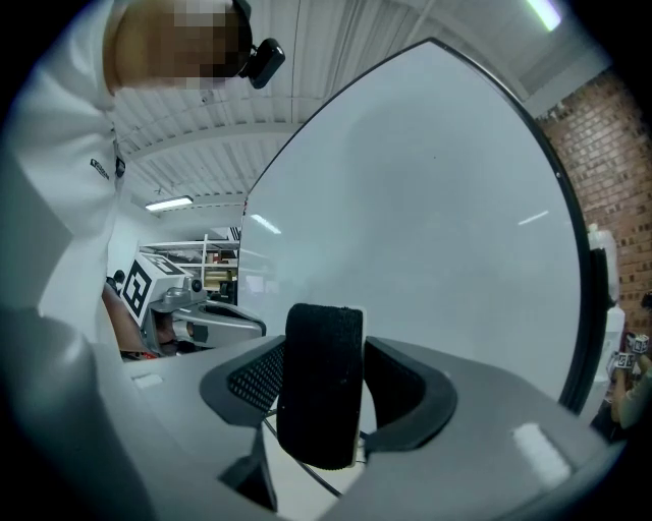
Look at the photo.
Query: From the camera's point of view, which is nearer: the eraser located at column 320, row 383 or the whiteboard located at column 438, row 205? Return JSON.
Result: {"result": "eraser"}
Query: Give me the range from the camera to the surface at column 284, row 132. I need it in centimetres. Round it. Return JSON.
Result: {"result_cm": 152}
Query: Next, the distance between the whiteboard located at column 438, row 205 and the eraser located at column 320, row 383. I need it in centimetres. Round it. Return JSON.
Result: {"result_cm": 24}
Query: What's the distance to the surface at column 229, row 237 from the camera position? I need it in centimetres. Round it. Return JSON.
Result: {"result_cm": 357}
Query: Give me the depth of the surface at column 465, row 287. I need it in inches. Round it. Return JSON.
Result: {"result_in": 6}
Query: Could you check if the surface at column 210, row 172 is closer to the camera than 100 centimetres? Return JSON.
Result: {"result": false}
